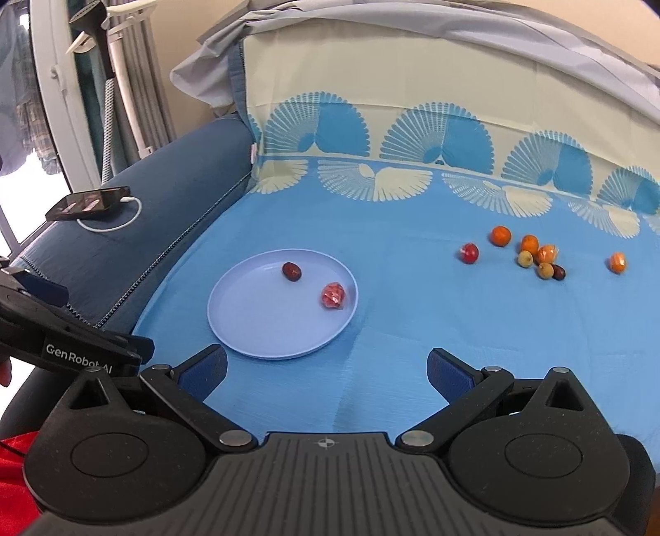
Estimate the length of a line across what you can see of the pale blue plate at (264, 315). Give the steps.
Real size ≈ 19.5 cm
Edge pixels: (208, 304), (357, 304)
Size in pixels = 357 - 208 = 149 px
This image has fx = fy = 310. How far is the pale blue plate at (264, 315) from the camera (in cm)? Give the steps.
Distance = focal length · real size / size in pixels = 310 · 19.5 / 149 = 40.6 cm
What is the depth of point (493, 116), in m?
0.558
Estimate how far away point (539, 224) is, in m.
0.500
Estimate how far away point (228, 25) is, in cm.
55.8
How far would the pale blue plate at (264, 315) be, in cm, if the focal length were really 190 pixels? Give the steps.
Distance = focal length · real size / size in pixels = 190 · 19.5 / 149 = 24.9 cm
